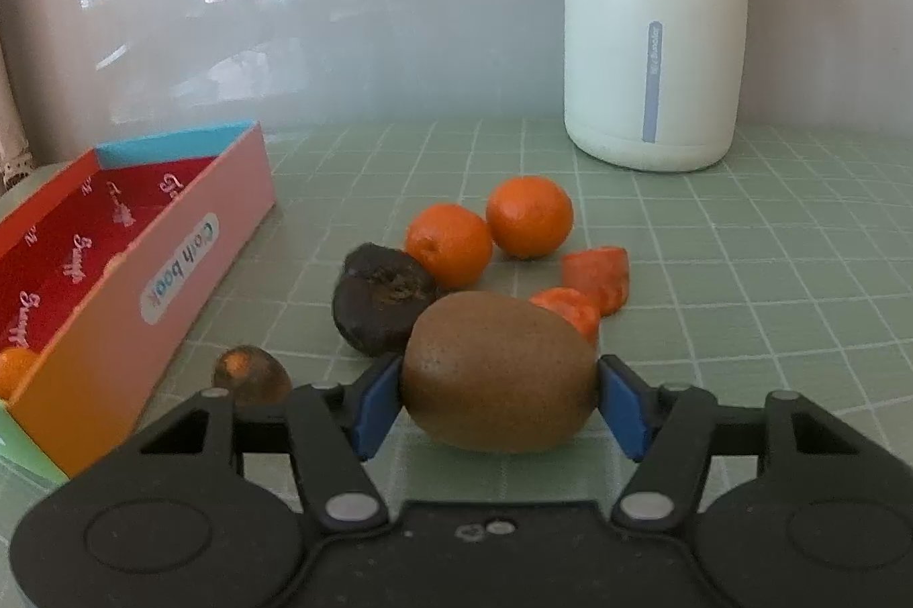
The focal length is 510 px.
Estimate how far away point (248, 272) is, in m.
0.250
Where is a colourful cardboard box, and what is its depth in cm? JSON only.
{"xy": [70, 291], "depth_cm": 23.2}
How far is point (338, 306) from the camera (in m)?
0.190
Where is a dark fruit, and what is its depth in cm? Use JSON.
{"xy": [380, 294], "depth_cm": 19.3}
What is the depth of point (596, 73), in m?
0.305
